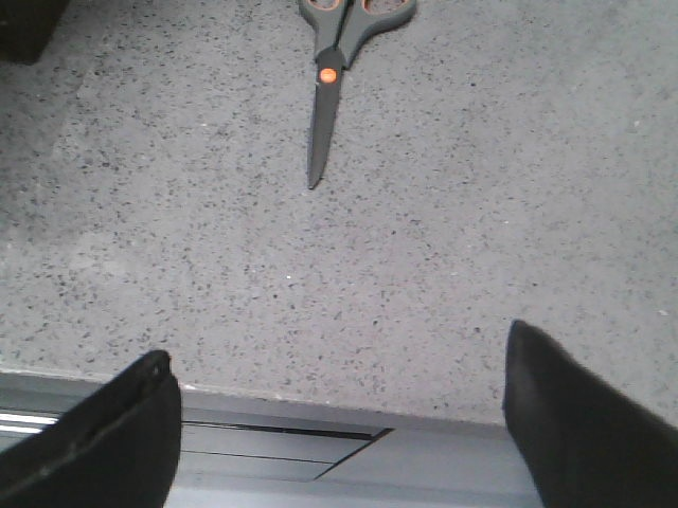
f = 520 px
In the wrist camera, up or down from the end effector centerline, how far is the scissors?
Answer:
8.3 cm up.
Along the line the hand is pointing, how far ahead of the fingertips does the scissors lie?
Answer:
Approx. 28.1 cm.
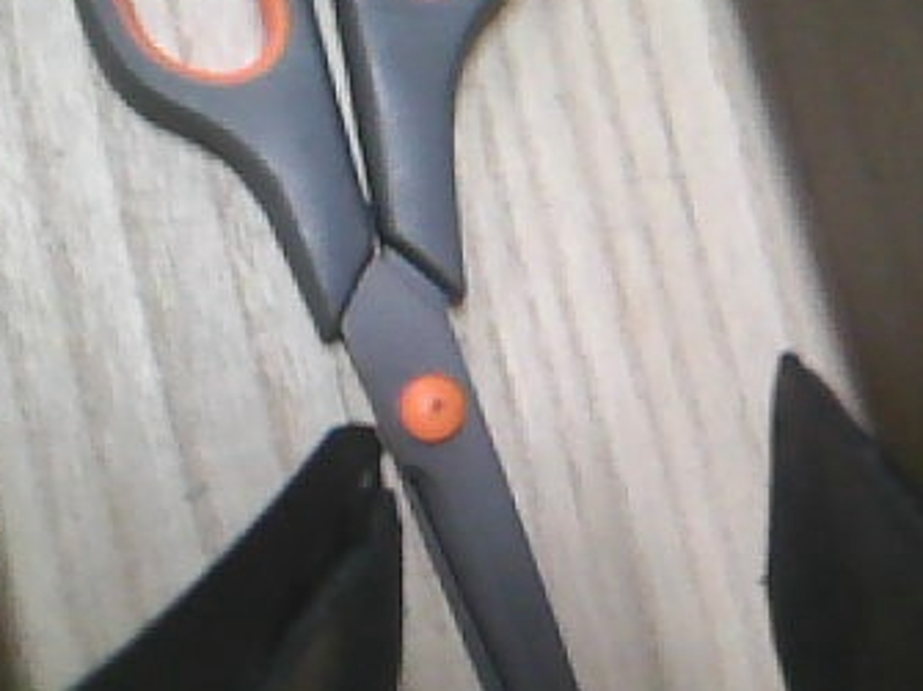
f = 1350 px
Along the line the hand is pointing, how far ahead of the fingertips does the scissors lie?
Answer:
Approx. 8.5 cm.
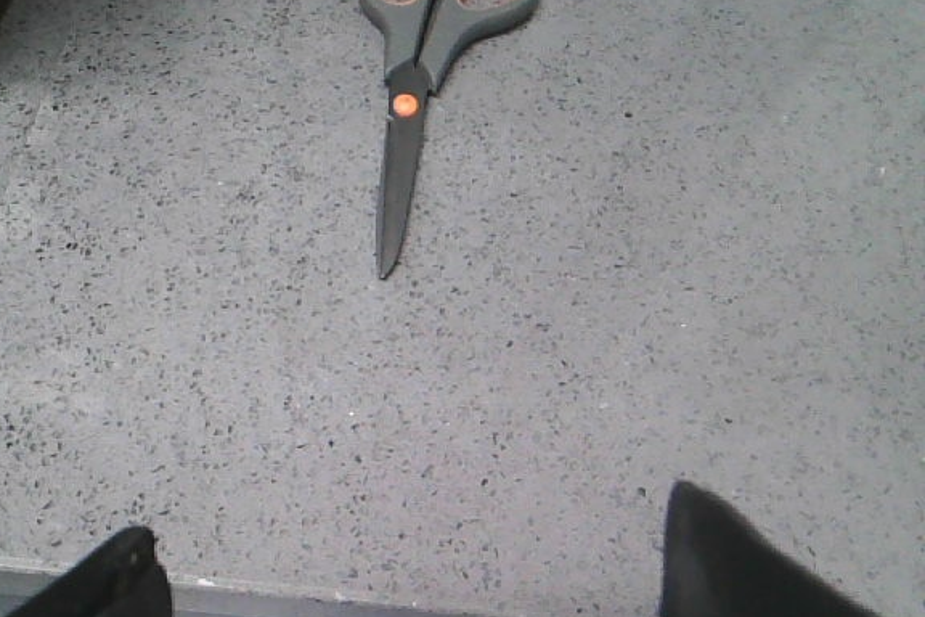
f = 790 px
Along the line the hand is pointing, how far ahead of the fingertips does the scissors lie?
Answer:
Approx. 28.0 cm.
